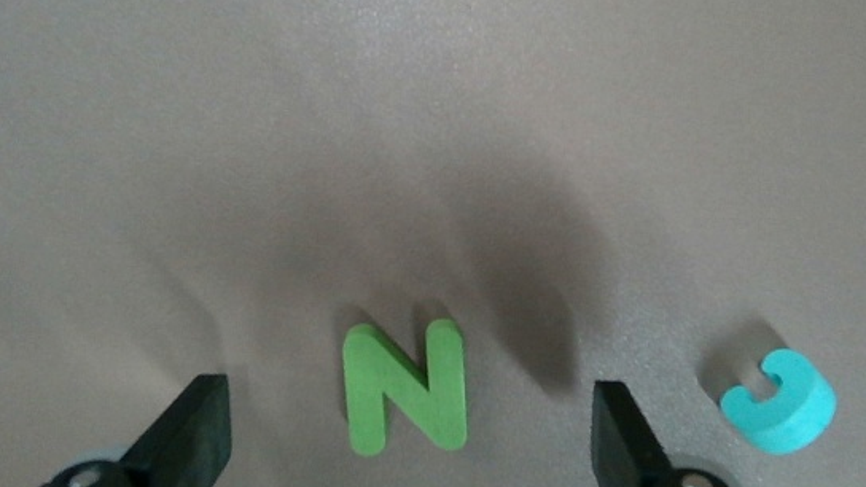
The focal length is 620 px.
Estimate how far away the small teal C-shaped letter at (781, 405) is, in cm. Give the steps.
Actual size ~ 2.4 cm
Opposite edges: (745, 438), (819, 372)
Size in the image = sqrt((819 - 745)**2 + (438 - 372)**2) = 99 px
Depth = focal length * actual size / size in the image = 620 * 2.4 / 99 = 15.0 cm
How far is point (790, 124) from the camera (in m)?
0.155
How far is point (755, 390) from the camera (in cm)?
16.2
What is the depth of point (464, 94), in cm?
15.2
